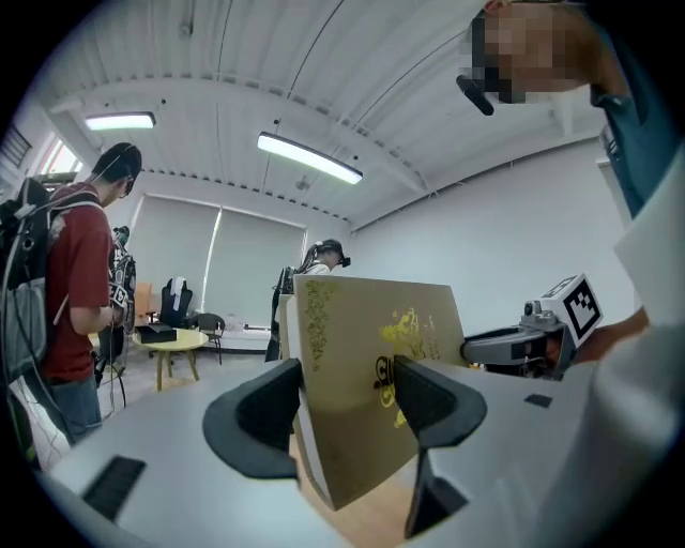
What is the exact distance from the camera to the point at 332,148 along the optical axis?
5.392 feet

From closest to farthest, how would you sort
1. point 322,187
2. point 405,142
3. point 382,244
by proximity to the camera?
point 405,142
point 322,187
point 382,244

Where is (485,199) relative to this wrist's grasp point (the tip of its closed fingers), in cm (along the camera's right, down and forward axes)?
(161.7, -94.6, 130.0)

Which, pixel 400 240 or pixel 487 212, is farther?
pixel 400 240

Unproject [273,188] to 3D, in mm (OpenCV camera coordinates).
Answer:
(-1254, -1550, 2507)

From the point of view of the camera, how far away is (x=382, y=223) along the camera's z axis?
116.04 inches

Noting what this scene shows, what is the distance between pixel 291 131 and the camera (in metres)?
1.387

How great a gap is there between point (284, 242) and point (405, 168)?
2.489 meters

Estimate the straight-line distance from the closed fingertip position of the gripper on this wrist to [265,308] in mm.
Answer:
3225

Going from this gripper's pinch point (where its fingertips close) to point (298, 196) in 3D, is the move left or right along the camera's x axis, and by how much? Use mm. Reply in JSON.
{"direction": "left", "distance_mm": 867}

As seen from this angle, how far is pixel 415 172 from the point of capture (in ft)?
6.125

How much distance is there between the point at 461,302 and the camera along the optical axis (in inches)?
61.43

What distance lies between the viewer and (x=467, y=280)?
1.548m

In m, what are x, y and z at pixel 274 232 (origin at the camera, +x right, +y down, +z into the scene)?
(-1.392, -0.873, 2.998)

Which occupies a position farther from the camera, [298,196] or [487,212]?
[298,196]

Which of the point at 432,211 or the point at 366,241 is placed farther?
the point at 366,241

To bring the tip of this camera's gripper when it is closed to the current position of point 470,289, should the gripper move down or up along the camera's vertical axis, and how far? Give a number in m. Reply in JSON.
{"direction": "down", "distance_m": 0.087}

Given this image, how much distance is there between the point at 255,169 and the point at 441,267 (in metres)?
2.984

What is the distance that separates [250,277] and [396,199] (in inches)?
115.04

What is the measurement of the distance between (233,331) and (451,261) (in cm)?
348.8

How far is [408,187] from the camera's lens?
2.209 m

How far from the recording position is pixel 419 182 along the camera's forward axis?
1.891 m

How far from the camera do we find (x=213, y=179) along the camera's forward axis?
2101 mm

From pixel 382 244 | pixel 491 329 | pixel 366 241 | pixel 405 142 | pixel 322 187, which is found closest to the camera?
pixel 491 329

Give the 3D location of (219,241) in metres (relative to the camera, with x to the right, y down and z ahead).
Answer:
(-2.272, -0.645, 2.483)

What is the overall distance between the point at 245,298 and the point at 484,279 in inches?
140.59

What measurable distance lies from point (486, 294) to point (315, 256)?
171.9 centimetres
